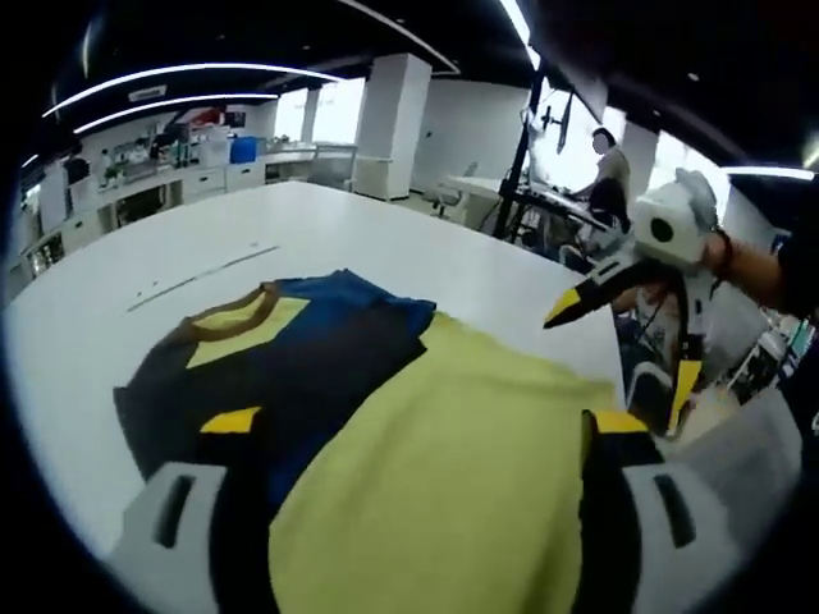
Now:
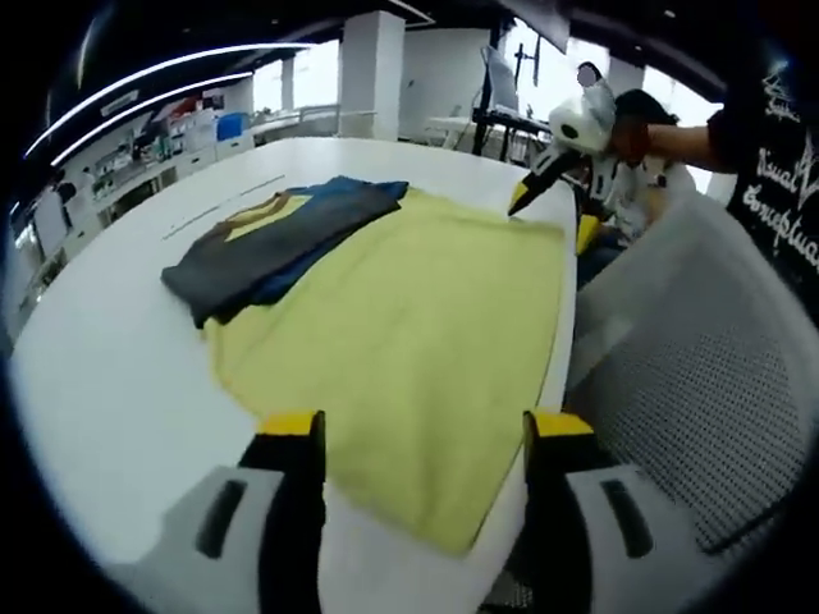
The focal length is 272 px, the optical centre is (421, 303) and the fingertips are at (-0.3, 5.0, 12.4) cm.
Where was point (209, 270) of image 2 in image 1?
[164, 420]
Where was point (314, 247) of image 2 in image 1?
[310, 427]
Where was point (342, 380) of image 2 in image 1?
out of view
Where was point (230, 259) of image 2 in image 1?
[191, 410]
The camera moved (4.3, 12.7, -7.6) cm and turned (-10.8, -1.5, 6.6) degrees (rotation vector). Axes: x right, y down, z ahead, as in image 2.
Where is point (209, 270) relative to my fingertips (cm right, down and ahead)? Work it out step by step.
Same point in image 1: (164, 420)
Lens distortion: too large to triangulate
Depth ≈ 22.9 cm
Right of the camera ≈ -23.4 cm
Down from the camera ≈ -3.6 cm
From the fingertips = (right, down, depth) - fingertips = (-23.4, -3.6, 22.9) - (-0.3, 5.0, 12.4) = (-23.1, -8.6, 10.5) cm
Is that point where the fingertips would close? no
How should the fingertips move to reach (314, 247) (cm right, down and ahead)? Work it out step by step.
Same point in image 1: (310, 427)
Lens distortion: too large to triangulate
Depth ≈ 26.6 cm
Right of the camera ≈ -11.3 cm
Down from the camera ≈ -5.9 cm
From the fingertips = (right, down, depth) - fingertips = (-11.3, -5.9, 26.6) - (-0.3, 5.0, 12.4) = (-11.0, -10.9, 14.2) cm
Is that point where the fingertips would close? no
